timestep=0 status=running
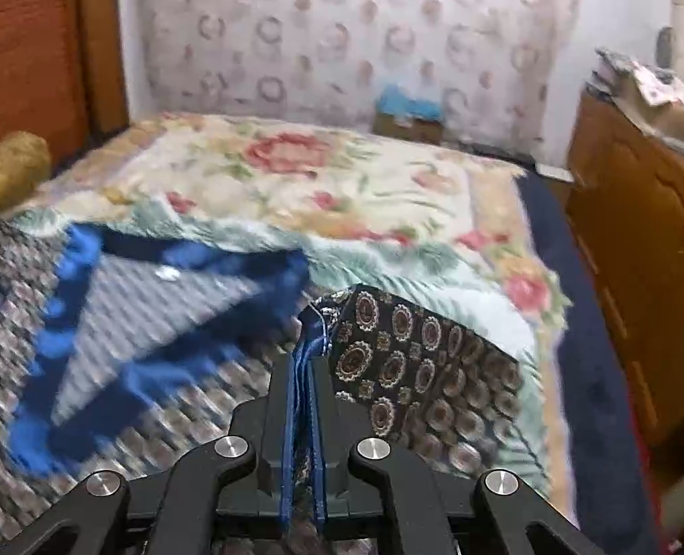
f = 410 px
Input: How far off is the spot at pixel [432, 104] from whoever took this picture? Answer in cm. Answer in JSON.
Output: {"answer_cm": 186.3}
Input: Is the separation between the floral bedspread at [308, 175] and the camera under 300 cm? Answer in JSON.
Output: {"answer": true}
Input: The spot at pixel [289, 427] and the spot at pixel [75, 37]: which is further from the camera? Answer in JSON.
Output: {"answer": "spot at pixel [75, 37]"}
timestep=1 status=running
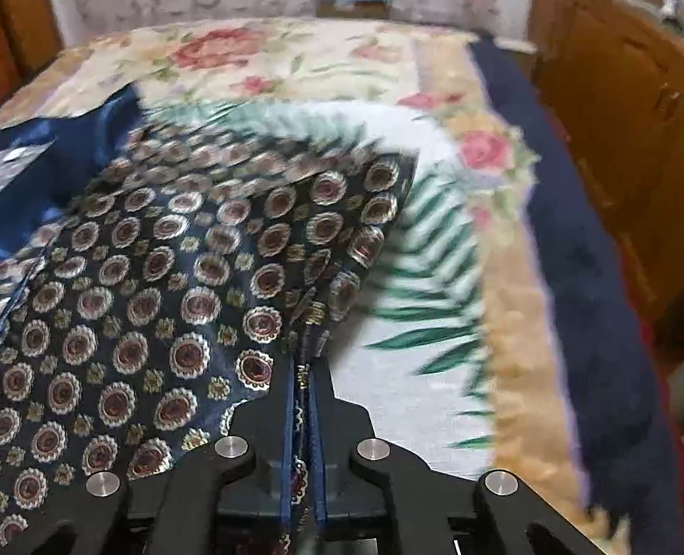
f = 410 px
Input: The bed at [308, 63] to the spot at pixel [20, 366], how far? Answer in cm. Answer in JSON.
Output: {"answer_cm": 99.2}
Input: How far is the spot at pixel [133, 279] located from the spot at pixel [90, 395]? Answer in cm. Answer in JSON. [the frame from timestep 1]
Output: {"answer_cm": 5.3}
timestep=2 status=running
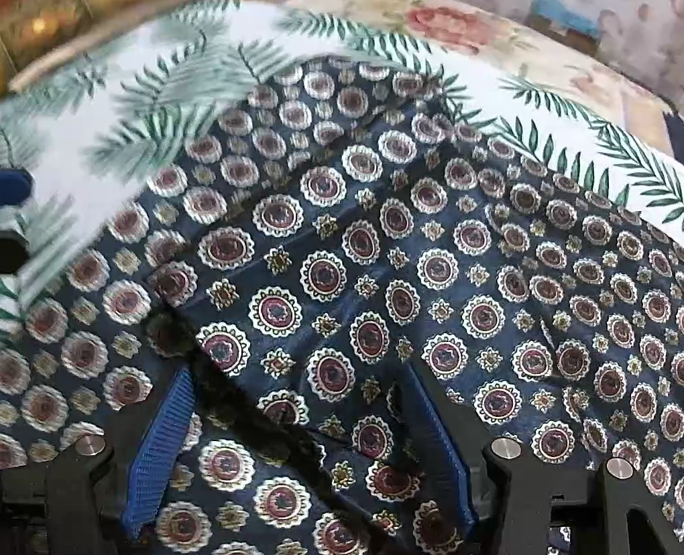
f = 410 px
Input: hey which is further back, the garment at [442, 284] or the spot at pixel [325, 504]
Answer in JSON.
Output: {"answer": "garment at [442, 284]"}
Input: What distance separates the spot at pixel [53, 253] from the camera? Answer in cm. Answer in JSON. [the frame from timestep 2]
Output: {"answer_cm": 16.2}
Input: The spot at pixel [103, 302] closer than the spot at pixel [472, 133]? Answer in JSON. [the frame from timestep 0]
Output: {"answer": true}
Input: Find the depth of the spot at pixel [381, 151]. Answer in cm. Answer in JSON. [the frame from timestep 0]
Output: {"answer_cm": 130.3}
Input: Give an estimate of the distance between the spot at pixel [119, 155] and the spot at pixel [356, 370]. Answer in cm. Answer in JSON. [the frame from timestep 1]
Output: {"answer_cm": 17.1}
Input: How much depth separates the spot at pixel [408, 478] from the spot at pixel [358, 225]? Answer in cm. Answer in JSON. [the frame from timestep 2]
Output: {"answer_cm": 3.3}
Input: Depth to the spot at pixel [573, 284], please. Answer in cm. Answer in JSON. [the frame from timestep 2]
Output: {"answer_cm": 16.0}
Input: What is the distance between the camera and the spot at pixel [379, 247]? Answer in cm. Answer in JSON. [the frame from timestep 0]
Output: {"answer_cm": 83.1}
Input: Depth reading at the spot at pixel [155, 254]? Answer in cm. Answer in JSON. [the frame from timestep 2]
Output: {"answer_cm": 13.7}
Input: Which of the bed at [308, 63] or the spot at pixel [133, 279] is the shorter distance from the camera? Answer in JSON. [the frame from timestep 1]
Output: {"answer": "spot at pixel [133, 279]"}
